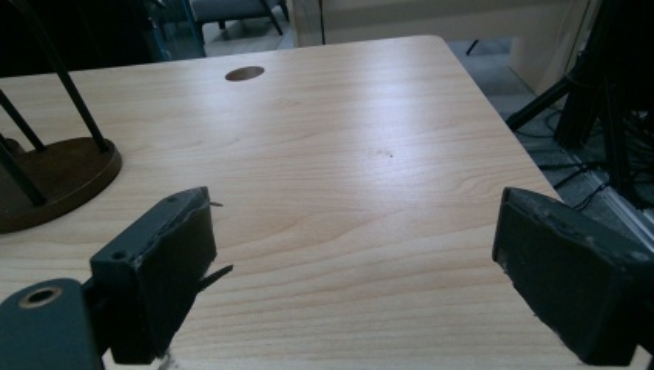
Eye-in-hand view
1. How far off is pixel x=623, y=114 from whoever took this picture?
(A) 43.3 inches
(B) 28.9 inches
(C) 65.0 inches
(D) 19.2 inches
A
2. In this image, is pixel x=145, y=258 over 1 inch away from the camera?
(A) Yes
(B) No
A
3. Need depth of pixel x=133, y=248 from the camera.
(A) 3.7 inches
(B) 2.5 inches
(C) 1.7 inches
B
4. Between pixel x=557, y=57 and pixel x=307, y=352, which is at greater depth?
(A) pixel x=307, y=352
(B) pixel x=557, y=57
B
